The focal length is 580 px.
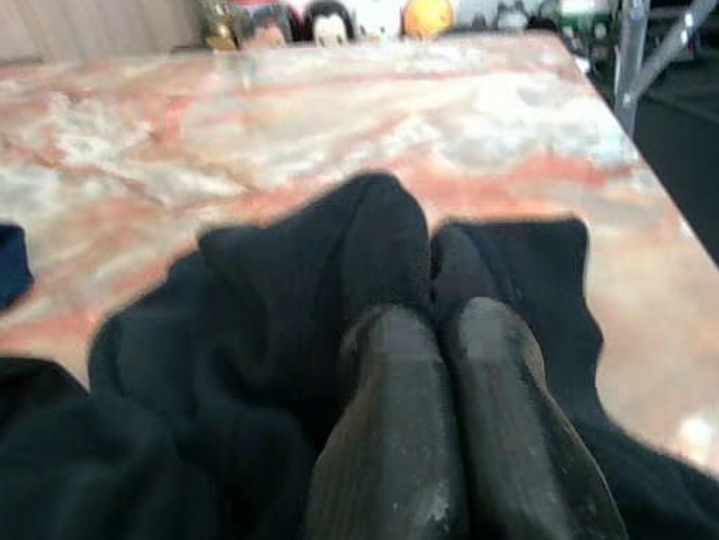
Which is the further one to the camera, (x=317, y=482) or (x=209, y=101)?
(x=209, y=101)

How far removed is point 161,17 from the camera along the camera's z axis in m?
1.010

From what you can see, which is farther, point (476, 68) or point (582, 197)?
point (476, 68)

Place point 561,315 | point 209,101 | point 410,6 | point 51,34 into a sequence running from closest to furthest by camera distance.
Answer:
point 561,315
point 209,101
point 51,34
point 410,6

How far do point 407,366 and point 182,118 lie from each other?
48.2 cm

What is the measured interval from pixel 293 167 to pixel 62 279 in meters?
0.158

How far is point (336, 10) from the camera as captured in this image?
1136 millimetres

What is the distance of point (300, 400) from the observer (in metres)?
0.112

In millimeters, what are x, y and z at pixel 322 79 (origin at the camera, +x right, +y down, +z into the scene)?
(-34, -180, 554)

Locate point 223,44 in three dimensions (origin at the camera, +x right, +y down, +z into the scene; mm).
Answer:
(-253, -422, 1107)

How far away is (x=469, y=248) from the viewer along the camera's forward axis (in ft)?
0.369

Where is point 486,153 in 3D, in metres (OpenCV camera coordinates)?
(0.087, -0.079, 0.388)

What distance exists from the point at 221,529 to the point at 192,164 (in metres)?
0.342

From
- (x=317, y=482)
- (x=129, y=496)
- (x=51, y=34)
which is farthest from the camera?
(x=51, y=34)

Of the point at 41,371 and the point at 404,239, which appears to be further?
the point at 41,371

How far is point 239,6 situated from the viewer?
1032mm

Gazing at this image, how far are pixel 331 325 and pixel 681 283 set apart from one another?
20.8 centimetres

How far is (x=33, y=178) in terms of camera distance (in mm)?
425

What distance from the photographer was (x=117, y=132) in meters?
0.489

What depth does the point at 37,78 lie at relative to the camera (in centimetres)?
66.6

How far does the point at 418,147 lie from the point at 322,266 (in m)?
0.308

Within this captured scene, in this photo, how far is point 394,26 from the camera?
1123mm

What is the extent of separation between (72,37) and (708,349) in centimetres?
83.5
